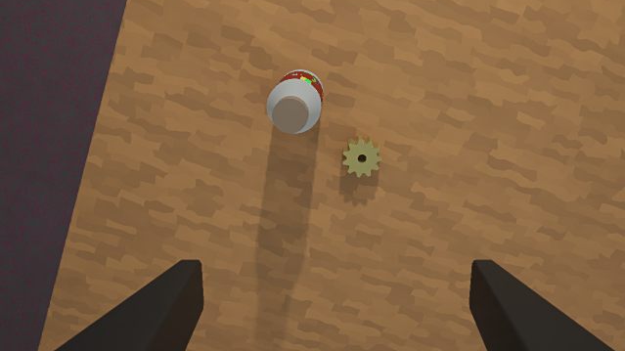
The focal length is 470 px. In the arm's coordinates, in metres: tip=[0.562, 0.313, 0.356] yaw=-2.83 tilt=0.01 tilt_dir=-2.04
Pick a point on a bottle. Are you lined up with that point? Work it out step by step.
Bottle: at (295, 102)
Where the gripper would land: (337, 76)
Error right in the picture ≈ -0.033 m
Error up in the picture ≈ -0.006 m
Picture right, in the arm's axes = (cos(yaw), sin(yaw)) = (cos(-2.83), sin(-2.83)) = (-0.952, -0.307)
Picture up, in the arm's axes = (-sin(yaw), cos(yaw)) = (0.307, -0.952)
Move = error right * picture right + error up * picture up = -0.033 * (-0.952, -0.307) + (-0.006) * (0.307, -0.952) = (0.030, 0.016) m
Goal = tip + move = (0.562, 0.313) + (0.030, 0.016) = (0.592, 0.329) m
Length of the move = sqrt(0.030^2 + 0.016^2) = 0.034 m
Lined up (within 0.02 m)? 0.034 >= 0.02, so no
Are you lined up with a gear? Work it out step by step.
Gear: at (363, 161)
Where the gripper would land: (337, 76)
Error right in the picture ≈ 0.029 m
Error up in the picture ≈ -0.091 m
Picture right, in the arm's axes = (cos(yaw), sin(yaw)) = (cos(-2.83), sin(-2.83)) = (-0.952, -0.307)
Picture up, in the arm's axes = (-sin(yaw), cos(yaw)) = (0.307, -0.952)
Move = error right * picture right + error up * picture up = 0.029 * (-0.952, -0.307) + (-0.091) * (0.307, -0.952) = (-0.056, 0.078) m
Goal = tip + move = (0.562, 0.313) + (-0.056, 0.078) = (0.506, 0.391) m
Length of the move = sqrt((-0.056)^2 + 0.078^2) = 0.096 m
Lined up (within 0.02 m)? 0.096 >= 0.02, so no
